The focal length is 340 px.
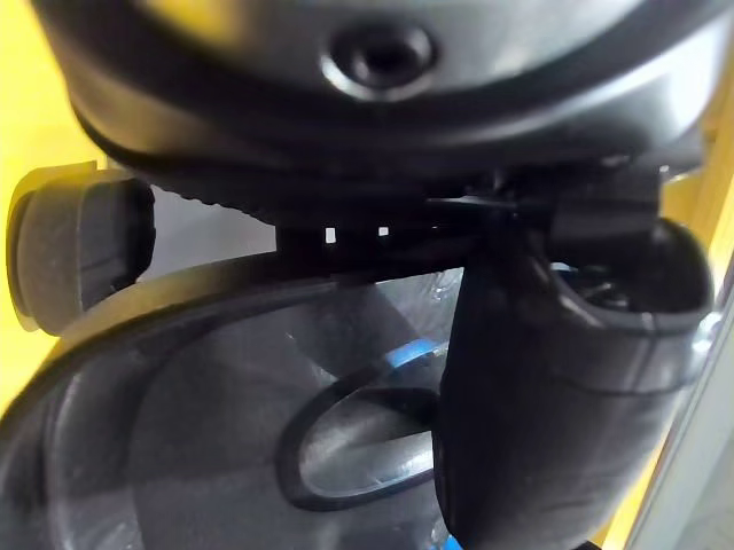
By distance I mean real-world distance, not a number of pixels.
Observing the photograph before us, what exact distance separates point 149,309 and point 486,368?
0.071 m

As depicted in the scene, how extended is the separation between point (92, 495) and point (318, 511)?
0.065 meters

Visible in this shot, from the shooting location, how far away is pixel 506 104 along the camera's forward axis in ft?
0.140

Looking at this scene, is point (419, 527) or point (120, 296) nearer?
point (120, 296)

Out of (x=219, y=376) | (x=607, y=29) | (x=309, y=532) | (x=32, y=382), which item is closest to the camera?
(x=607, y=29)

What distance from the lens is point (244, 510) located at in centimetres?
10.9

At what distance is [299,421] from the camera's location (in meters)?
0.103

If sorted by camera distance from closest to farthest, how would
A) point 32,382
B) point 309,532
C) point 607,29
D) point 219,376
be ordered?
point 607,29 → point 32,382 → point 219,376 → point 309,532

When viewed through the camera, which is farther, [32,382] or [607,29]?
[32,382]

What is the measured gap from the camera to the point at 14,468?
0.224 feet

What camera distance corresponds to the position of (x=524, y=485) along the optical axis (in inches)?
2.59

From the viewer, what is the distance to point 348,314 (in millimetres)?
98

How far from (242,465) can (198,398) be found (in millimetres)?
27

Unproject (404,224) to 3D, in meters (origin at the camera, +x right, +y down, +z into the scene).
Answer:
(0.004, -0.015, 0.074)

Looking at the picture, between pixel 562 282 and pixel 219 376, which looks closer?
pixel 562 282

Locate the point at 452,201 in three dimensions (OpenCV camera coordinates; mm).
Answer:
(13, -17, 63)

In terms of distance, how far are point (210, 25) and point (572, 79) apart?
44mm

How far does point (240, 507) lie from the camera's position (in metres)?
0.108

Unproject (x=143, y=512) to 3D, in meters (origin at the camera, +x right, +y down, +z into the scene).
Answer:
(-0.067, 0.062, 0.095)

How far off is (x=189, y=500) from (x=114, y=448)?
30 mm

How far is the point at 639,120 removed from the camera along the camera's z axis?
4.4 cm

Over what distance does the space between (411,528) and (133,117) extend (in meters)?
0.156

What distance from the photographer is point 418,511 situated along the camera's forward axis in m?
0.133
